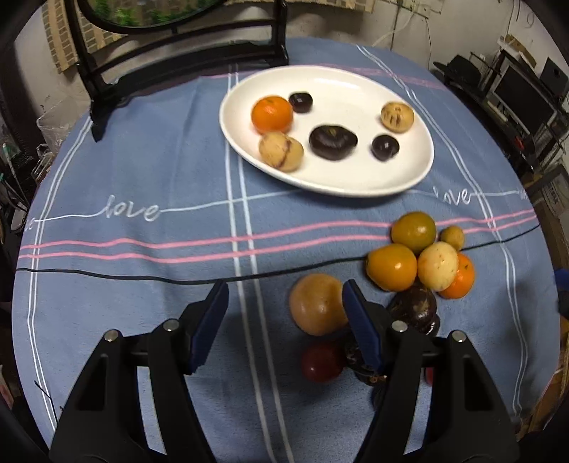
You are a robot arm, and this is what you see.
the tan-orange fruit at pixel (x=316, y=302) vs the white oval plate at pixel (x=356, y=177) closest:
the tan-orange fruit
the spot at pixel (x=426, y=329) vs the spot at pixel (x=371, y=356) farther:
the spot at pixel (x=426, y=329)
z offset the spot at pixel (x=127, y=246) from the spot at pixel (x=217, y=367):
2.8 cm
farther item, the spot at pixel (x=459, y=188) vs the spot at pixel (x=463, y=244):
the spot at pixel (x=459, y=188)
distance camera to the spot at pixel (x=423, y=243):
15.6 cm
